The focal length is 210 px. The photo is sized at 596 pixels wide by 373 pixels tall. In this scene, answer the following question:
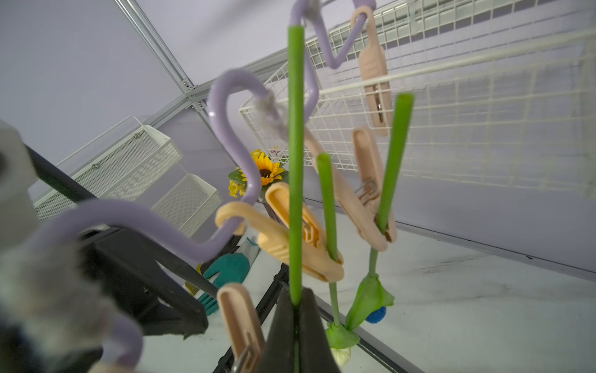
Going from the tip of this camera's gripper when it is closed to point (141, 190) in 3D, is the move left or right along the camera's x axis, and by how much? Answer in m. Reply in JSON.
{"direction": "left", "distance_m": 0.359}

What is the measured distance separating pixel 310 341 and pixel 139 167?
525mm

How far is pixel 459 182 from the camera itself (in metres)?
0.345

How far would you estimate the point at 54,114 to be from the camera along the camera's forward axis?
45.7 cm

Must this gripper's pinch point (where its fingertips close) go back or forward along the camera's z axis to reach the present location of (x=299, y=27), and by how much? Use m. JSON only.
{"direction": "back", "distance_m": 0.039}

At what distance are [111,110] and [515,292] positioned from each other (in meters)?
0.888

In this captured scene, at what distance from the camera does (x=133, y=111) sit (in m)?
0.553

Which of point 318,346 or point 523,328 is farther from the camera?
point 523,328

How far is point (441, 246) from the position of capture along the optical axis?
413 millimetres

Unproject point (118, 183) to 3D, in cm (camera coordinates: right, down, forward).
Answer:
(-36.7, 0.3, 43.5)

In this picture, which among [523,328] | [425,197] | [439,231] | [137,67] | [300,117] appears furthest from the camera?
[137,67]

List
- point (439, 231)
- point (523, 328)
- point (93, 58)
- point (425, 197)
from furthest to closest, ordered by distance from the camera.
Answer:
point (93, 58)
point (439, 231)
point (425, 197)
point (523, 328)

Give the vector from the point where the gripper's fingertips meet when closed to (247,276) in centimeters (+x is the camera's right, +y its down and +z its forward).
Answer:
(-13.0, 19.2, 48.0)

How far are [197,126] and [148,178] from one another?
0.254m

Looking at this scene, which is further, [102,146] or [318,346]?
[102,146]

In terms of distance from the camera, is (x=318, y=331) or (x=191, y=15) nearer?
(x=318, y=331)

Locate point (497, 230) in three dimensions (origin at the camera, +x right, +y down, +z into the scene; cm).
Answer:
(35.4, 7.8, 36.2)

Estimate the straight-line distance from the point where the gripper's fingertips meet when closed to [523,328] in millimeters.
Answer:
409

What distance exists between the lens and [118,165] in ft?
1.747

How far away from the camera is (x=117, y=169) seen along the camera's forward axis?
53.3 centimetres

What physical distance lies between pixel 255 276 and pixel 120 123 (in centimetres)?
50.6

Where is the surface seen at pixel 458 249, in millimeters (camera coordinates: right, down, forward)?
(312, 120, 397)

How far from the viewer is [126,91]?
21.21 inches

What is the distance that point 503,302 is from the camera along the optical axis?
12.73 inches

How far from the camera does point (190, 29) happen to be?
465mm

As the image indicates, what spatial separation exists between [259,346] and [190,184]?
63.7cm

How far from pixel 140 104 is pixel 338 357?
69.6 centimetres
